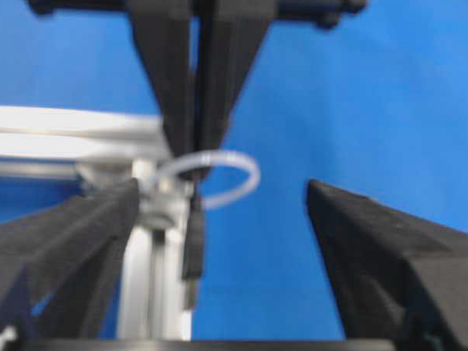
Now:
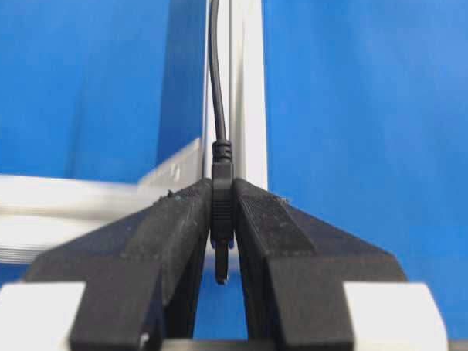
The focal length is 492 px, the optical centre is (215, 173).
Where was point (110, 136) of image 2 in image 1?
out of view
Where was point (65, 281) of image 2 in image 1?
out of view
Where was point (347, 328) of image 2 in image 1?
out of view
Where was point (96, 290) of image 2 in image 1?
on the gripper
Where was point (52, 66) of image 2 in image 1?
out of view
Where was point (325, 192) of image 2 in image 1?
out of view
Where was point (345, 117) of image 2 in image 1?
out of view
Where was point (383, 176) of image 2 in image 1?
out of view
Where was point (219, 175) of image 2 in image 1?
moved
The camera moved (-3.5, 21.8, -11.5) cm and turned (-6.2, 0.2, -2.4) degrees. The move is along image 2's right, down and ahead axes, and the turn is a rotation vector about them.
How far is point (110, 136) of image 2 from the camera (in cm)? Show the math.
Same point in image 1: out of view, so can't triangulate
Depth ≈ 25.9 cm
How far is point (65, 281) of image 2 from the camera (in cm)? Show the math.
Same point in image 1: out of view, so can't triangulate
Depth ≈ 7.0 cm
